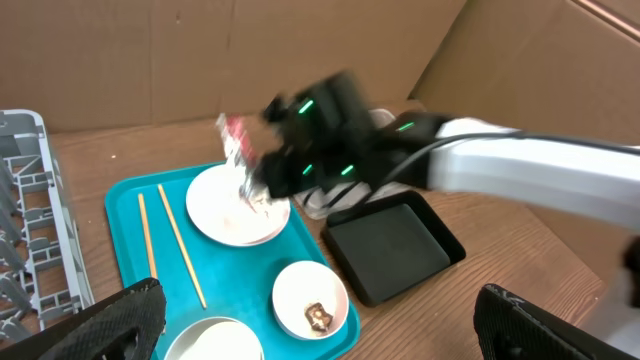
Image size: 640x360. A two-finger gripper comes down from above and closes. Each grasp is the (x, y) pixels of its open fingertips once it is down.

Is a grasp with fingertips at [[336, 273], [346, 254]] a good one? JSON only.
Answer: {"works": true}

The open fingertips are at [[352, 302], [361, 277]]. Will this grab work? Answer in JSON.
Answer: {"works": true}

